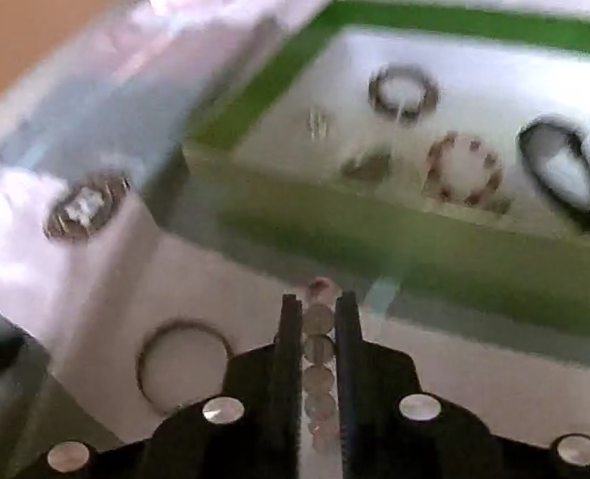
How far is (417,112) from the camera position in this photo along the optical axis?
37.1cm

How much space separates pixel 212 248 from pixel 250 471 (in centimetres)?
27.2

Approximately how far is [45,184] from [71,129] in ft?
0.27

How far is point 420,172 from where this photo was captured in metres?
0.33

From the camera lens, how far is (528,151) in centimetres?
30.2

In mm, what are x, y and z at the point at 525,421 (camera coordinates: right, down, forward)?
(106, 89, 215)

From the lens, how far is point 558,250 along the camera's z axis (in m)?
0.20

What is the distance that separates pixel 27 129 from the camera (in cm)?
52.0

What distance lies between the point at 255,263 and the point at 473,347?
141 mm

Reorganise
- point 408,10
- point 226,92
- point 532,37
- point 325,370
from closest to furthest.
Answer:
point 325,370 < point 532,37 < point 408,10 < point 226,92

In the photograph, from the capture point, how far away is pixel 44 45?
58.0 centimetres

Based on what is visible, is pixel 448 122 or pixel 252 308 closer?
pixel 252 308

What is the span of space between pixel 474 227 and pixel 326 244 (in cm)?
9.8

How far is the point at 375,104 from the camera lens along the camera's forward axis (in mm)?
391

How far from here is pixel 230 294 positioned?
12.12 inches

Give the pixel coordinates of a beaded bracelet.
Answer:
(318, 371)

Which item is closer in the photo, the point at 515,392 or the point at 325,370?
the point at 325,370

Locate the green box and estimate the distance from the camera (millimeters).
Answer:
[437,250], 242 millimeters

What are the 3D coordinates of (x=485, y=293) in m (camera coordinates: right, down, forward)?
(0.097, 0.029, 0.250)
